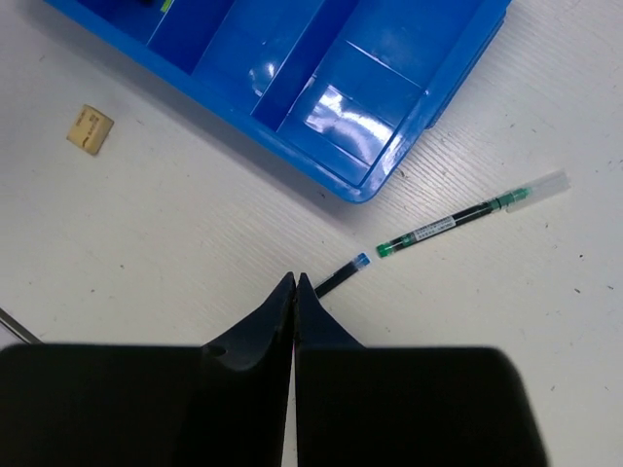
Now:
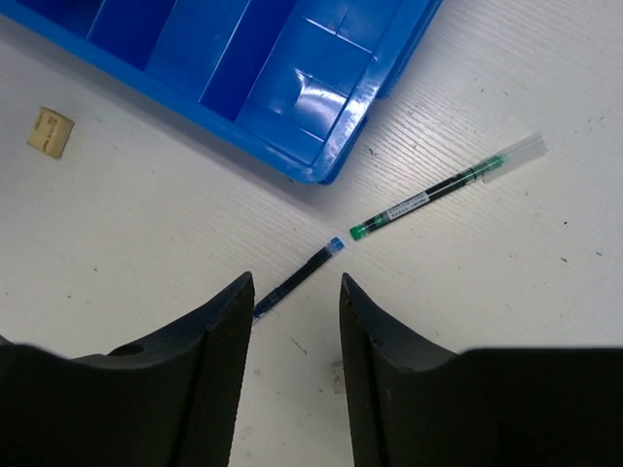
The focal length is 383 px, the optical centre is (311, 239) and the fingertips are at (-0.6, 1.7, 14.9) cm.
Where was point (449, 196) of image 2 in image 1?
[474, 223]
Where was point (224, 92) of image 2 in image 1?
[271, 108]
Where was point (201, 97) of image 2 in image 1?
[253, 111]
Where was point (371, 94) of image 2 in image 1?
[421, 126]
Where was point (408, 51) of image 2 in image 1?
[455, 87]
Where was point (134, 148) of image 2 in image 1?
[172, 151]
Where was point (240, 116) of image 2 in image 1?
[281, 129]
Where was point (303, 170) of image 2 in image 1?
[350, 190]
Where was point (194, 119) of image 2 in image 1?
[246, 131]
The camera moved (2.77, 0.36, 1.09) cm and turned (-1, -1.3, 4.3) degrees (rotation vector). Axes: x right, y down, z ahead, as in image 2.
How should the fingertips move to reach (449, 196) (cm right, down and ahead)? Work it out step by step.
Match in image 1: (474, 223)
Lens distortion: small
Without the rotation = (474, 223) rotated by (1, 1.3, -4.3) degrees = (483, 203)
Parallax in x = 483 − 449 = 34 px
Pixels from centre = 483 − 311 = 172 px
Depth = (focal length × move right − pixels from centre × move ahead) ÷ parallax = (383 × 2.77 − 172 × 1.09) ÷ 34 = (1060.91 − 187.48) ÷ 34 = 873.43 ÷ 34 = 25.7 cm
Right of the camera = (x − centre x) × depth ÷ focal length = (449 − 311) × 25.7 ÷ 383 = 9.3 cm
Down from the camera = (y − centre y) × depth ÷ focal length = (196 − 239) × 25.7 ÷ 383 = -2.9 cm
From the fingertips = (right, down, depth) − fingertips = (9.3, -2.9, 25.7) − (-0.6, 1.7, 14.9) = (9.9, -4.6, 10.8) cm
If I closed now, would that point be between the fingertips? no
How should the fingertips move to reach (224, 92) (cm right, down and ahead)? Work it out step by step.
Match in image 1: (271, 108)
Lens distortion: small
Without the rotation = (271, 108) rotated by (1, 1.3, -4.3) degrees = (270, 104)
Parallax in x = 270 − 224 = 46 px
Pixels from centre = 270 − 311 = -41 px
Depth = (focal length × move right − pixels from centre × move ahead) ÷ parallax = (383 × 2.77 − (-41) × 1.09) ÷ 46 = (1060.91 − (-44.69)) ÷ 46 = 1105.6 ÷ 46 = 24.0 cm
Right of the camera = (x − centre x) × depth ÷ focal length = (224 − 311) × 24.0 ÷ 383 = -5.5 cm
Down from the camera = (y − centre y) × depth ÷ focal length = (92 − 239) × 24.0 ÷ 383 = -9.2 cm
From the fingertips = (right, down, depth) − fingertips = (-5.5, -9.2, 24.0) − (-0.6, 1.7, 14.9) = (-4.9, -10.9, 9.1) cm
If I closed now, would that point be between the fingertips? no
